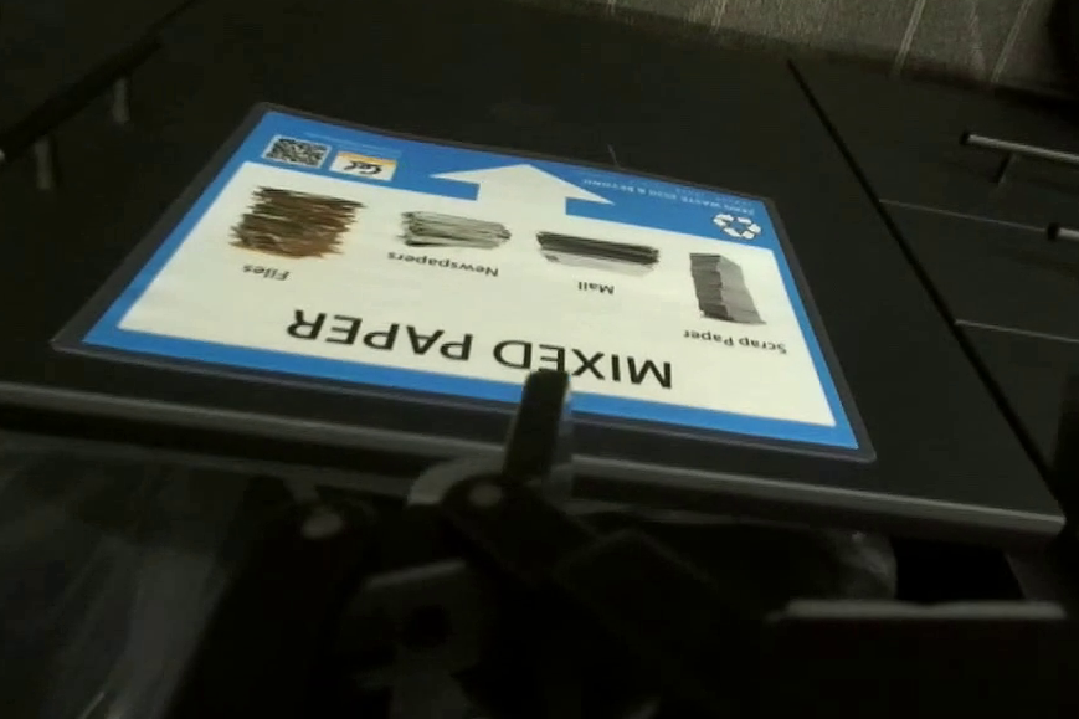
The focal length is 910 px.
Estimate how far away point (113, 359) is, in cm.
30.4
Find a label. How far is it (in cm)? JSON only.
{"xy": [389, 261], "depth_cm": 39.1}
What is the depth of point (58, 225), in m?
0.363
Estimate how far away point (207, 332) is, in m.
0.325
